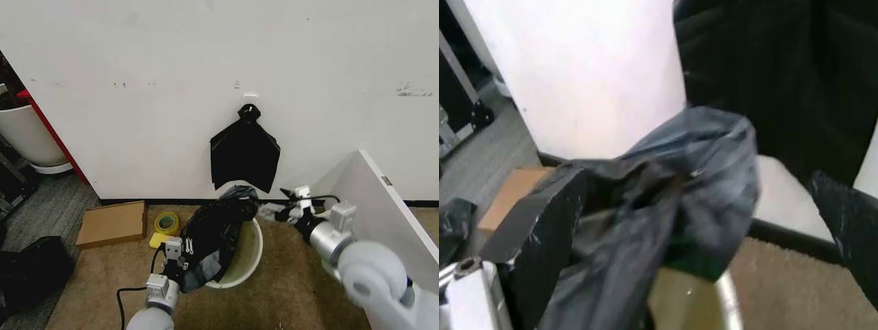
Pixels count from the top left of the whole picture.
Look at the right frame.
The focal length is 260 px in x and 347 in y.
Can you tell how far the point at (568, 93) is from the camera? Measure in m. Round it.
About 0.71 m
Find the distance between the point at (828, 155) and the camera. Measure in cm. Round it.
About 39 cm
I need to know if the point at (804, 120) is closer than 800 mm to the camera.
Yep
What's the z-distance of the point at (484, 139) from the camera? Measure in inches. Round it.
About 45 in
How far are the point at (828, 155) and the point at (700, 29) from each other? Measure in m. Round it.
About 0.24 m
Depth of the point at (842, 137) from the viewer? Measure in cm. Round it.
About 36 cm
